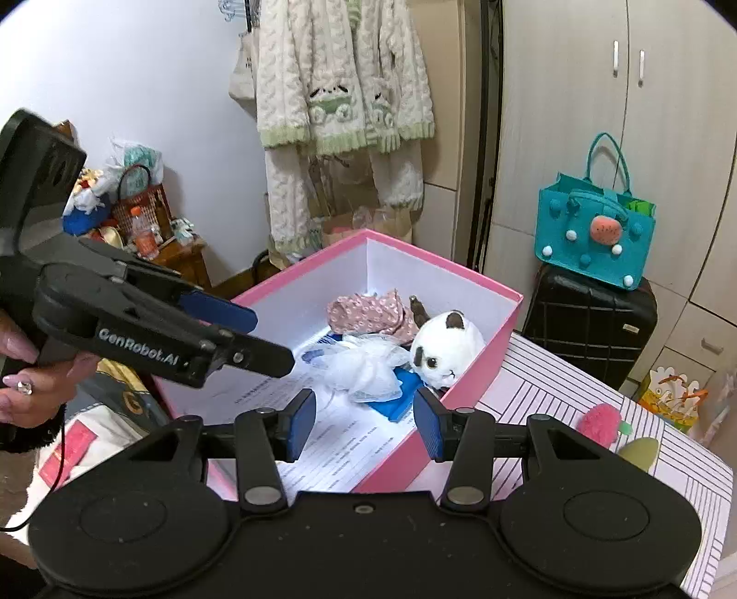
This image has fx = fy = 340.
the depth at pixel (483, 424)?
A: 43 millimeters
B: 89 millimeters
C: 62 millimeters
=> B
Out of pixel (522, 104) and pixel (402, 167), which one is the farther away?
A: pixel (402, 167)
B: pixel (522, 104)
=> A
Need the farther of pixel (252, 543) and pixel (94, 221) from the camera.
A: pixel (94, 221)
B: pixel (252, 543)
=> A
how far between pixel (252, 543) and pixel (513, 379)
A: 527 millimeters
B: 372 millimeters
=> B
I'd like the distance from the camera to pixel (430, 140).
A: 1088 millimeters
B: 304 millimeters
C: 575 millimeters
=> A
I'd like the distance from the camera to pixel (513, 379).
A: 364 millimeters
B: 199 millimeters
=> A
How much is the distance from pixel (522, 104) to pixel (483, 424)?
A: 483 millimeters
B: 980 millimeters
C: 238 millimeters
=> B
